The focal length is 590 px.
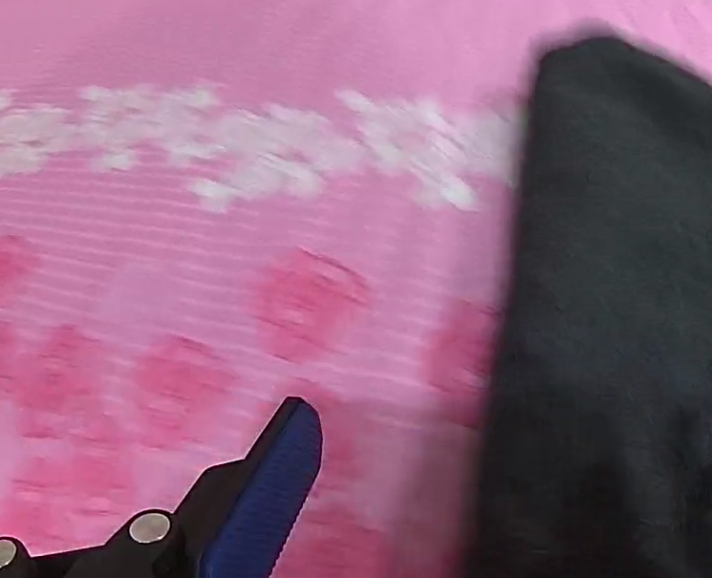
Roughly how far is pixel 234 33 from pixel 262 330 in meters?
0.191

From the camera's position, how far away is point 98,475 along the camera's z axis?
0.538ft

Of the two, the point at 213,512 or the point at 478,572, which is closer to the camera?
the point at 213,512

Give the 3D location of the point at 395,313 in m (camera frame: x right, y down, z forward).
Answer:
(0.012, 0.008, 0.184)

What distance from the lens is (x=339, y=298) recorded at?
0.190 meters

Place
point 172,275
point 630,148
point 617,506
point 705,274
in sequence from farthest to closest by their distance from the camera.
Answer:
point 172,275 → point 630,148 → point 705,274 → point 617,506

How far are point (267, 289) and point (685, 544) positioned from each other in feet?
0.475

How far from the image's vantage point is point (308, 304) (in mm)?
191

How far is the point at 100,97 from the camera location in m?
0.281

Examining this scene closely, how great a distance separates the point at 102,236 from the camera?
0.221 metres

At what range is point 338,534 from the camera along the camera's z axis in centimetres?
14.7

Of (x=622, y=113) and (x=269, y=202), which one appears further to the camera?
(x=269, y=202)

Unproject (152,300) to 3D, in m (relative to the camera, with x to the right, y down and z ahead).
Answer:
(-0.072, 0.005, 0.200)

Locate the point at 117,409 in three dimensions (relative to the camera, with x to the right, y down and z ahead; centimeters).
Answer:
(-7.9, 3.8, 17.7)

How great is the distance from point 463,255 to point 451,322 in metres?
0.026

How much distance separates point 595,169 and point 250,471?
0.448ft

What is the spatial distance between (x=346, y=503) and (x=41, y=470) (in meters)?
0.102

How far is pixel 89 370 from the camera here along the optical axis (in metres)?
0.187

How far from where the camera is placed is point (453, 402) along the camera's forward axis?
165mm

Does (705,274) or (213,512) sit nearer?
(213,512)

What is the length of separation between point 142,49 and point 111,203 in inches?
4.94

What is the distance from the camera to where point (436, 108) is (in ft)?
0.789

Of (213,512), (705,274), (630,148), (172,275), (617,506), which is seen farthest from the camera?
(172,275)
